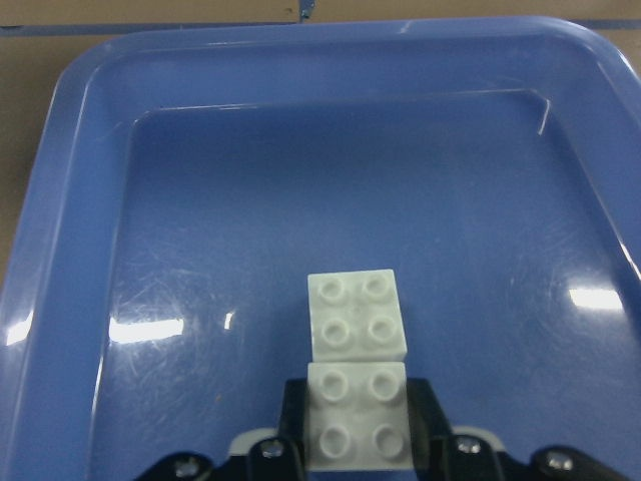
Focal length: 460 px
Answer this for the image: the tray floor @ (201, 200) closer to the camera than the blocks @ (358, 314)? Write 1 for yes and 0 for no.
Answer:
0
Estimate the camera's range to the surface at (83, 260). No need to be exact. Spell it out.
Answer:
Eighteen centimetres
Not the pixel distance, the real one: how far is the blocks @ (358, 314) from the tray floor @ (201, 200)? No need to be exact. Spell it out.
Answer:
Nine centimetres
